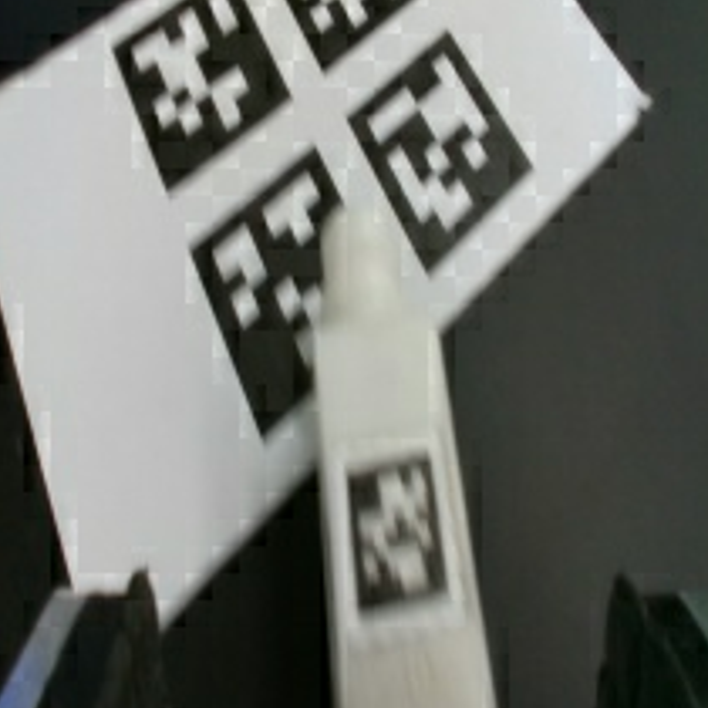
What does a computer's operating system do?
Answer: Manages its hardware and programs
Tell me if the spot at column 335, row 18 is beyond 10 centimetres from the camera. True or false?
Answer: True
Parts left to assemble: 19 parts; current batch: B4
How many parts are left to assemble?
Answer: There are 19 parts left to assemble.
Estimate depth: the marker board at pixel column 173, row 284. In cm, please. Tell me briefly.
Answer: Around 16.6 centimetres.
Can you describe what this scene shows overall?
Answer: A long, pale piece with a small printed tag on its side extends up from the bottom of the view. Behind it, a white sheet printed with black and white square codes lies on a dark surface. Parts of dark gripper fingers show at the lower left and lower right.
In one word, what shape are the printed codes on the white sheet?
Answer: Square
